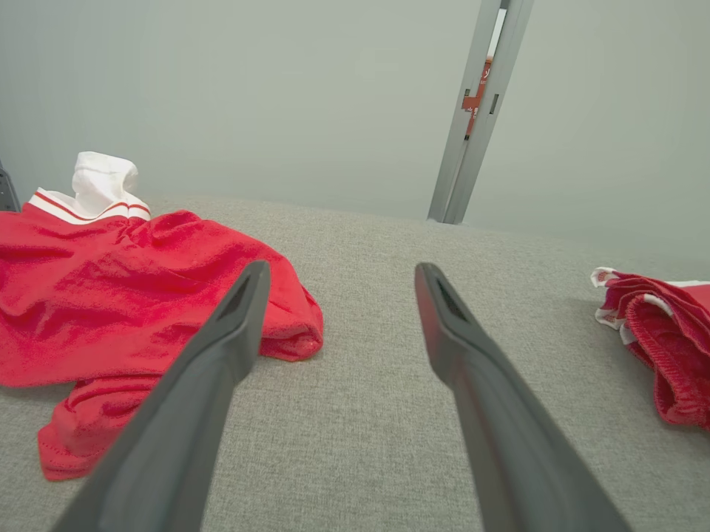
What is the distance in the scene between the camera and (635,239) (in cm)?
80.7

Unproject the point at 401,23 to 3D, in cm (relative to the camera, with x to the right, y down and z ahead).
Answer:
(7.7, -40.6, 59.0)

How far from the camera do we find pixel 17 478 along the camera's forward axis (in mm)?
163

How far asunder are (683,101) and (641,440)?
71.1cm

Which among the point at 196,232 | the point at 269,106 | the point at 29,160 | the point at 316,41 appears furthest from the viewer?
the point at 29,160

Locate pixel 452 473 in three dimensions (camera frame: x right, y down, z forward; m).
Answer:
(0.052, 0.111, 0.199)

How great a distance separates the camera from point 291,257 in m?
0.342

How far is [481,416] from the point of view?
0.068m

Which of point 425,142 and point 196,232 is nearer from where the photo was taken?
point 196,232

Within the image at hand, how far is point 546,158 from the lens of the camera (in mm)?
711

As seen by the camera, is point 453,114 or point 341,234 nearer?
point 341,234

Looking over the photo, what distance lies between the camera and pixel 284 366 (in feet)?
0.776

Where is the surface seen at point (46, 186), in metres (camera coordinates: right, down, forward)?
(-0.700, -0.181, 0.749)

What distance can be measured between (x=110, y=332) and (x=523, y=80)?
2.351 feet

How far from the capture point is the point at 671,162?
2.338 feet

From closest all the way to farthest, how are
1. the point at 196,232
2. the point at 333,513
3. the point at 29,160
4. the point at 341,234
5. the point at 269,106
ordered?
the point at 333,513 < the point at 196,232 < the point at 341,234 < the point at 269,106 < the point at 29,160

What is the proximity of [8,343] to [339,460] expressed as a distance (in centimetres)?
21.0

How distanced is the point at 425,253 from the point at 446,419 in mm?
192

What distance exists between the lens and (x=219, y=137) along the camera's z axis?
2.275 ft

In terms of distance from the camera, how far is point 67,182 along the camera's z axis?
0.742m

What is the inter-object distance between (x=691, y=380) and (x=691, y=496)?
0.065 meters

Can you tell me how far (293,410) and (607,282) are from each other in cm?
25.8

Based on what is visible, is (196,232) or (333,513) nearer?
(333,513)
